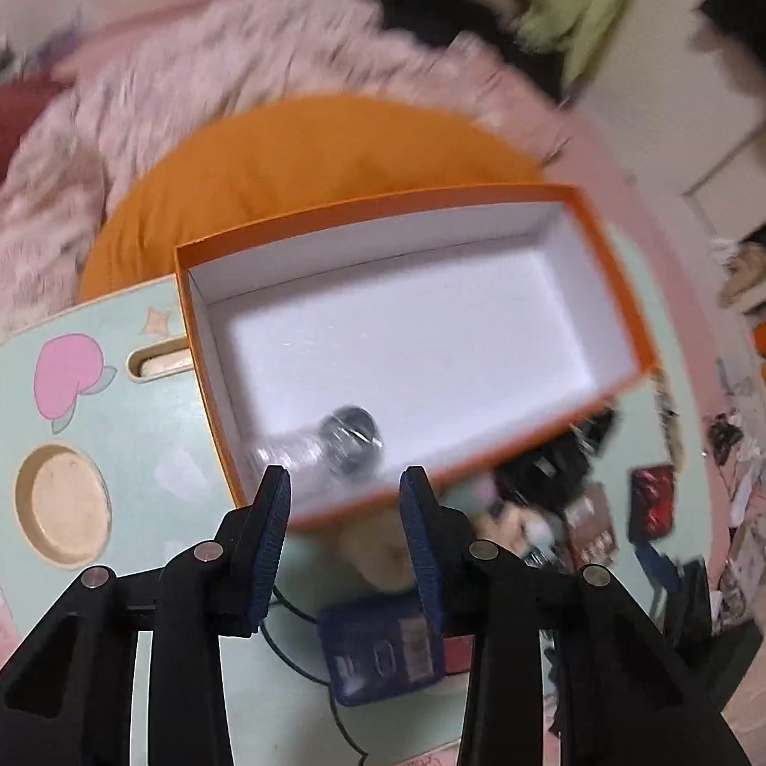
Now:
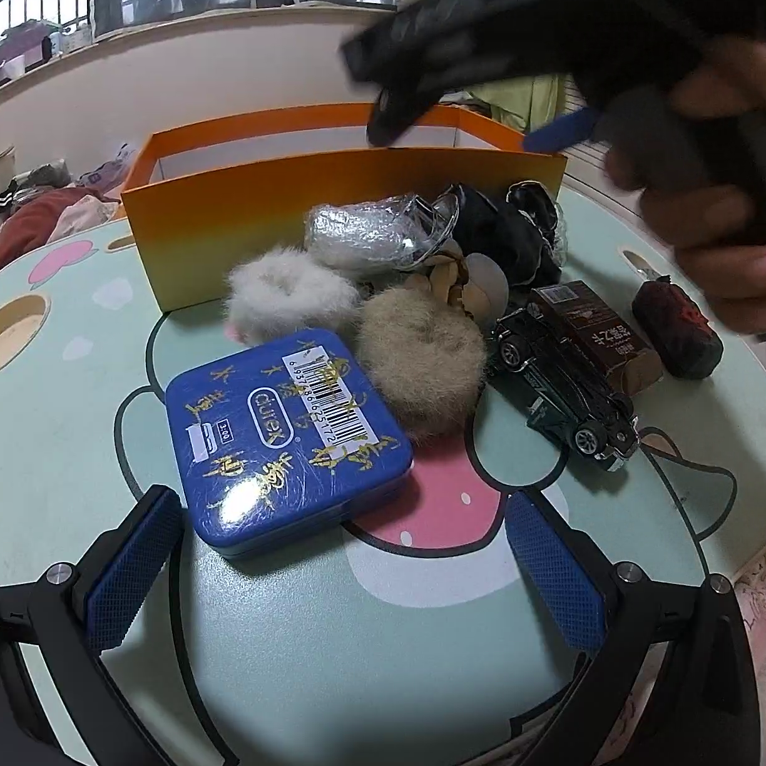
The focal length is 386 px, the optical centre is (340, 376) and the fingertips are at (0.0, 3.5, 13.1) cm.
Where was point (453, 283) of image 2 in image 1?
[518, 530]
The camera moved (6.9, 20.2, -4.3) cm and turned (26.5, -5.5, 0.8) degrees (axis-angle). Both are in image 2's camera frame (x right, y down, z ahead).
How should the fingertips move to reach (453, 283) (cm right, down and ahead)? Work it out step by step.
Match in image 1: (518, 530)
Lens distortion: too large to triangulate
Depth by eye ≈ 16.0 cm
Right of the camera ≈ 5.0 cm
Down from the camera ≈ -4.1 cm
From the fingertips = (right, down, depth) − fingertips = (5.0, -4.1, 16.0) − (0.0, 3.5, 13.1) = (5.0, -7.6, 2.9) cm
Between the fingers? no
